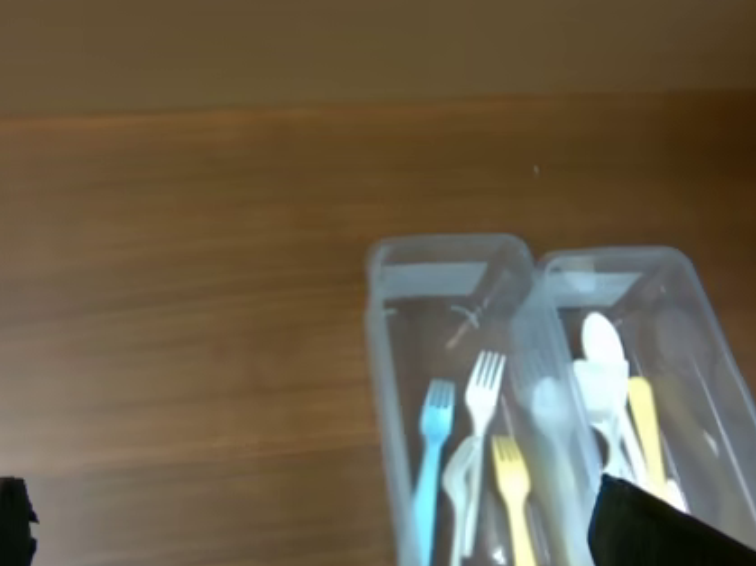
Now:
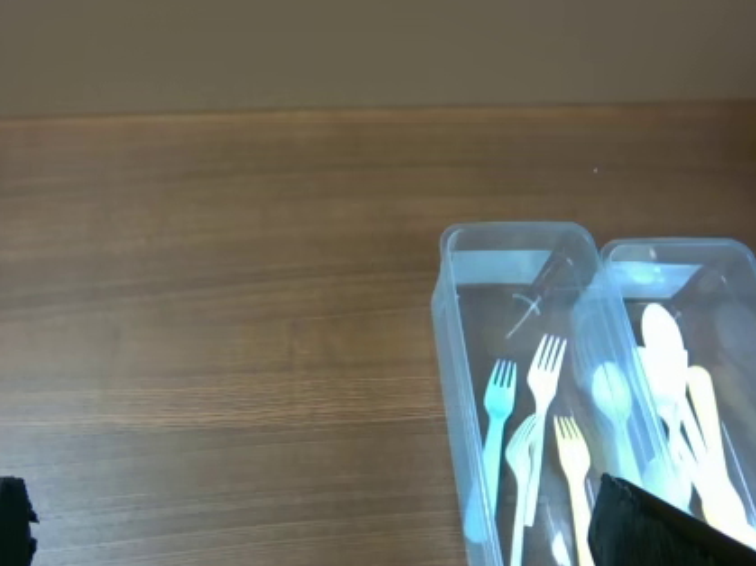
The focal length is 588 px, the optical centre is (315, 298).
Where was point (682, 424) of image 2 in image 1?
[622, 439]
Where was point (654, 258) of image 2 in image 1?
[593, 268]
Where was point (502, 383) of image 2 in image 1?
[439, 403]
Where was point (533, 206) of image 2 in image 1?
[472, 210]
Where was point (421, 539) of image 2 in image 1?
out of view
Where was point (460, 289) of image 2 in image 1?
[396, 303]
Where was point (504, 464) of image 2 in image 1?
[441, 490]
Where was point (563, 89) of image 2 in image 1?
[503, 84]
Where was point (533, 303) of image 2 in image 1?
[471, 315]
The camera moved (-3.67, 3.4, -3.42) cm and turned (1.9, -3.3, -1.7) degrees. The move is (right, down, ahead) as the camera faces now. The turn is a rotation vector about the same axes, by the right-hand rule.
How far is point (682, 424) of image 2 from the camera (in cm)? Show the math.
In image 1: (622, 439)
Lens distortion: small
Without the rotation = (622, 439) rotated by (-1.9, 3.3, 1.7) degrees = (665, 475)
Disparity in y = 475 - 424 = 51 px
Pixels from centre = 475 - 298 = 177 px
Depth = (focal length · move down - pixels from centre · move ahead) / disparity = (588 · 3.4 - 177 · (-3.42)) / 51 = (1999.2 - (-605.34)) / 51 = 2604.54 / 51 = 51.1 cm
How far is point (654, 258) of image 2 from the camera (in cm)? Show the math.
In image 1: (593, 268)
Lens distortion: small
Without the rotation = (593, 268) rotated by (-1.9, 3.3, 1.7) degrees = (636, 296)
Disparity in y = 296 - 258 = 38 px
Pixels from centre = 296 - 298 = -2 px
Depth = (focal length · move down - pixels from centre · move ahead) / disparity = (588 · 3.4 - (-2) · (-3.42)) / 38 = (1999.2 - 6.84) / 38 = 1992.36 / 38 = 52.4 cm
